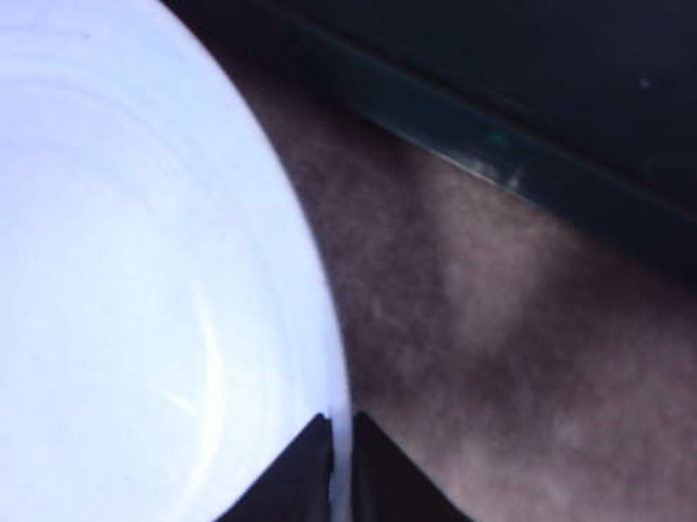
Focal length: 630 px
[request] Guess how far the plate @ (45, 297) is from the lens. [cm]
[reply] About 16.2 centimeters.
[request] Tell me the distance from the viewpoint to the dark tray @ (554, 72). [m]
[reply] Close to 0.107 meters.
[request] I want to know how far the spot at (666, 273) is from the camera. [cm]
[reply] I'd say 10.3 centimeters.
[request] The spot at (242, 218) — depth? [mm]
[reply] Roughly 137 millimeters from the viewpoint.
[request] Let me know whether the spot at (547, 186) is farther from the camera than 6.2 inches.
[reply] No.
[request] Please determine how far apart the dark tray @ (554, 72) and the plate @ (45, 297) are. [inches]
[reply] Straight line: 5.2 inches.
